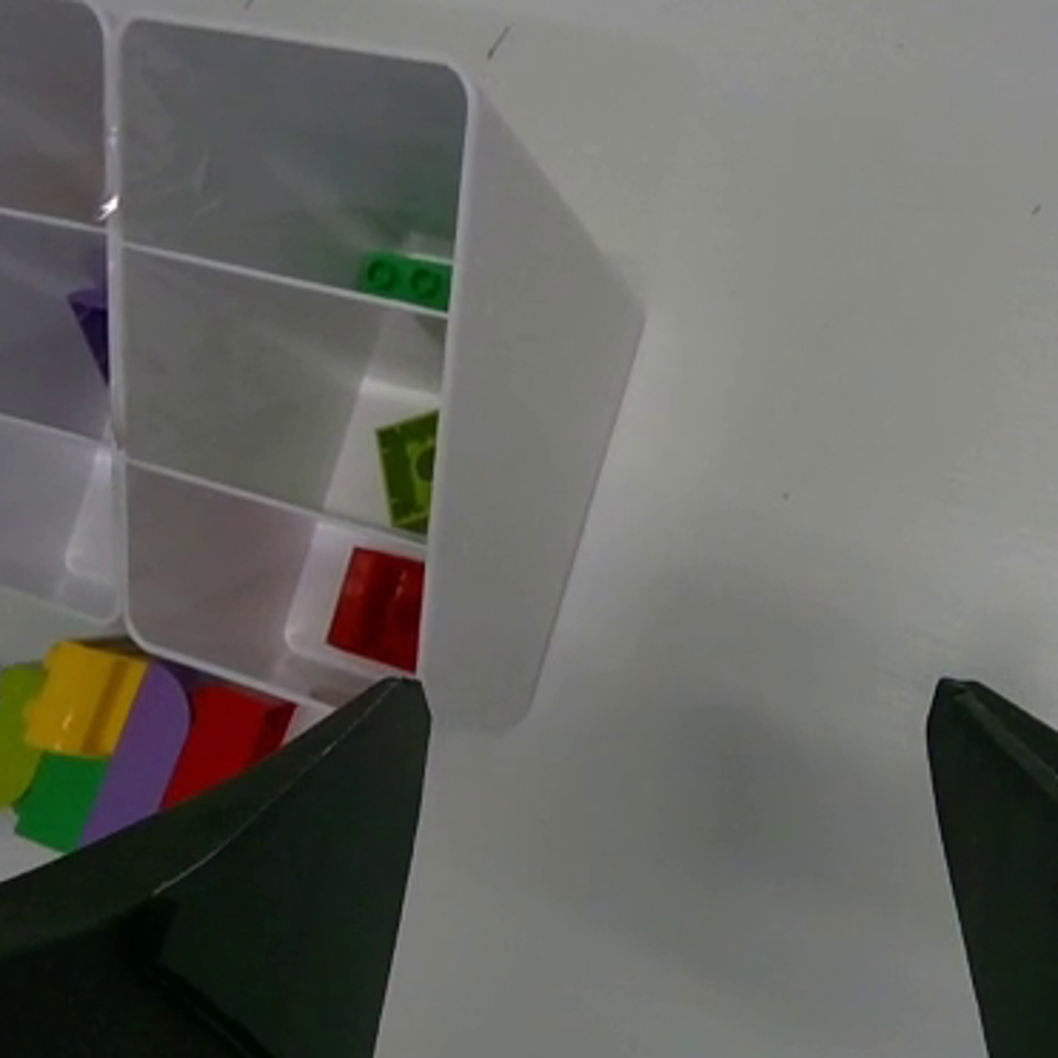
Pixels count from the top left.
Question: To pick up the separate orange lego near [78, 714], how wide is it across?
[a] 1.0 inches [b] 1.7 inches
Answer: [a] 1.0 inches

